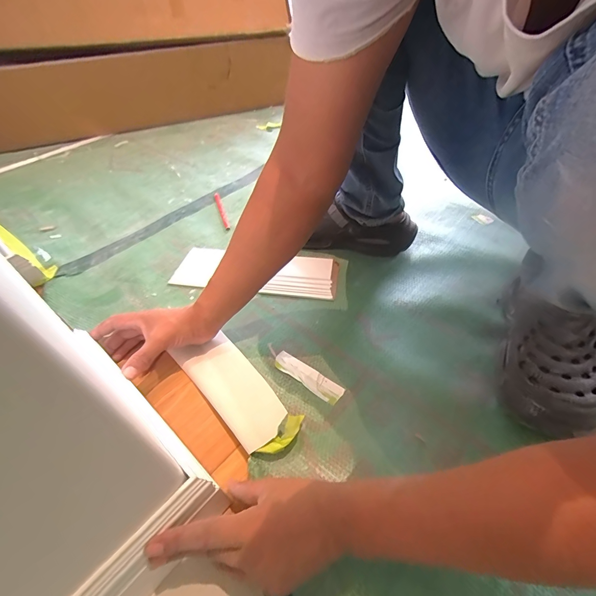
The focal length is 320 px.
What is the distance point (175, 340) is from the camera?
17.30 inches

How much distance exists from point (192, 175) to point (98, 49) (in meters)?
0.426

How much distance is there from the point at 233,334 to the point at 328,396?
0.182 m

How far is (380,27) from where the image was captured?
0.255 m

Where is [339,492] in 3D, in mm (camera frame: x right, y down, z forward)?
(37, 175, 290)

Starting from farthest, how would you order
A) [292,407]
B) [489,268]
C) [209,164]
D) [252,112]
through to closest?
[252,112] > [209,164] > [489,268] > [292,407]

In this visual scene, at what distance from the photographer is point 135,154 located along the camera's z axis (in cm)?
103.1

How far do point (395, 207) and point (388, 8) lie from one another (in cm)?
34.0

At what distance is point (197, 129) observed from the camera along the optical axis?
1176 mm

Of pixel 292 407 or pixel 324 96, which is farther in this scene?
pixel 292 407

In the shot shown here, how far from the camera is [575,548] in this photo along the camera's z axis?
0.187m

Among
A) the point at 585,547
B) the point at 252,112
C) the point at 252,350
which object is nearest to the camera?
the point at 585,547

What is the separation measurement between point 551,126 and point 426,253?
489 mm

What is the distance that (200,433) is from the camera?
0.414m

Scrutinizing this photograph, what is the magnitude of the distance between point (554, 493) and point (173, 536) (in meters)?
0.282

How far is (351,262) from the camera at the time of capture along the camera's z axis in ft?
2.041

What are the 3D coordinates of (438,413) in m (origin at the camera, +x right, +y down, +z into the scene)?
(0.181, 0.150, 0.418)

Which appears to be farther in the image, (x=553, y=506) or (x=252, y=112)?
(x=252, y=112)

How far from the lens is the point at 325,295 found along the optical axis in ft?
1.869

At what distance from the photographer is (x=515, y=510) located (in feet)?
0.690

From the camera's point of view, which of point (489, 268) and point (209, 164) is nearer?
point (489, 268)

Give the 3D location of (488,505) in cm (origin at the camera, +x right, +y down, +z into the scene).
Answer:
(13.0, 14.2, 22.0)

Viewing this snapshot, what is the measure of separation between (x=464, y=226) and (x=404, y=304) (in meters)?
0.284
